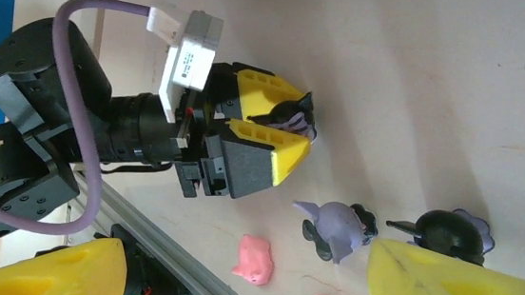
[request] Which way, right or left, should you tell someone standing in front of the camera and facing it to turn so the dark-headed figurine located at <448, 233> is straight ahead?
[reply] left
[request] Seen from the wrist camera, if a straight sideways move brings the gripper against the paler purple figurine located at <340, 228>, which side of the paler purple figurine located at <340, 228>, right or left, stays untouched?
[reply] right
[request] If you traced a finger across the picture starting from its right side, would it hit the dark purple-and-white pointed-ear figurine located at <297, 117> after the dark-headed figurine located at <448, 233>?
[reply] yes
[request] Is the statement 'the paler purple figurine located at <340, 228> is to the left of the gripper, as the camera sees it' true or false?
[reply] false
